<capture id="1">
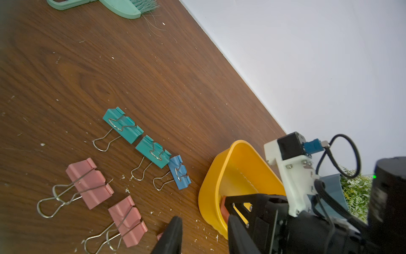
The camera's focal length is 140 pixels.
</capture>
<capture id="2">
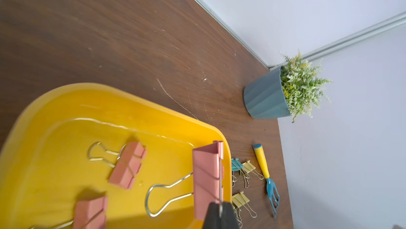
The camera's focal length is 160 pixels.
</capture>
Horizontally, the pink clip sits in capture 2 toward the left.
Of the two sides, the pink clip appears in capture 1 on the left.
